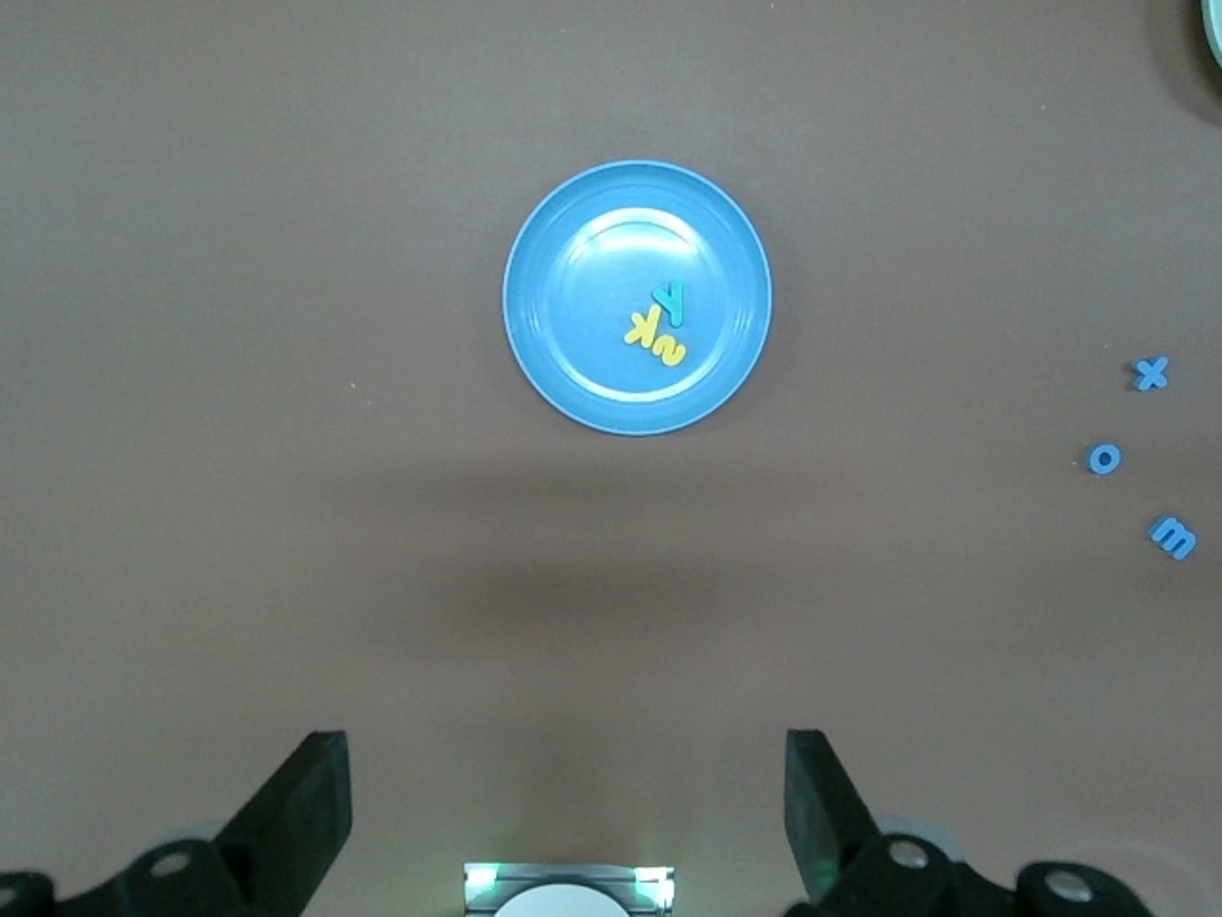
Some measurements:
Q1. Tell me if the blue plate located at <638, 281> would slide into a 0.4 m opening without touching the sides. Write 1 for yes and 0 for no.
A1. 1

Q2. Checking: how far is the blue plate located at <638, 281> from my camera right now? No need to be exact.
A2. 0.56 m

